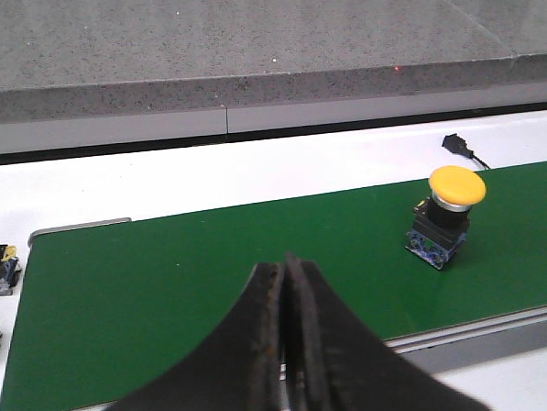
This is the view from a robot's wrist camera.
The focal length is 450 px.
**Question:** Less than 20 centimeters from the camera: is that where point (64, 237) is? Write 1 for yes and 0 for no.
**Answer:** 0

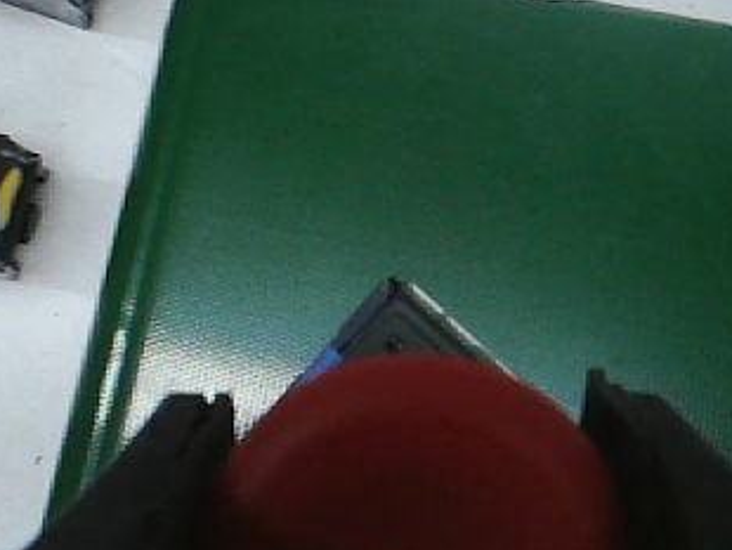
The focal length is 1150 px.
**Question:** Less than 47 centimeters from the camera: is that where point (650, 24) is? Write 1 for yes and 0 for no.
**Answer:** 1

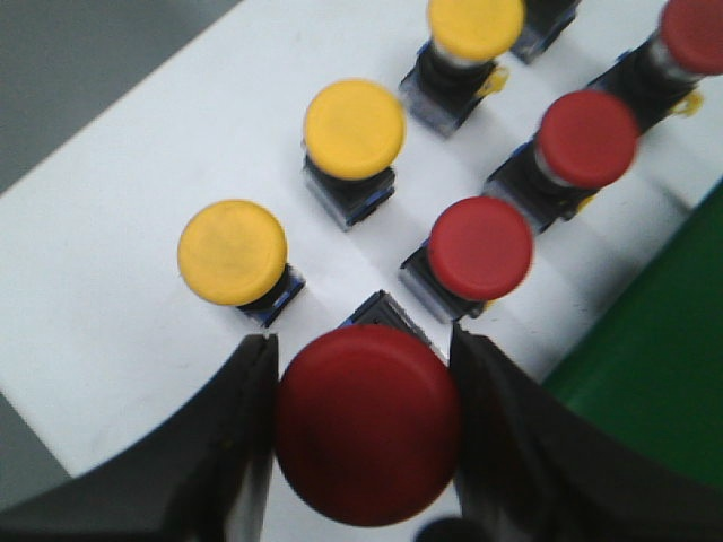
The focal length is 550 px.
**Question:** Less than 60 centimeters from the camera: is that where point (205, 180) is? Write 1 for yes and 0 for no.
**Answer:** 1

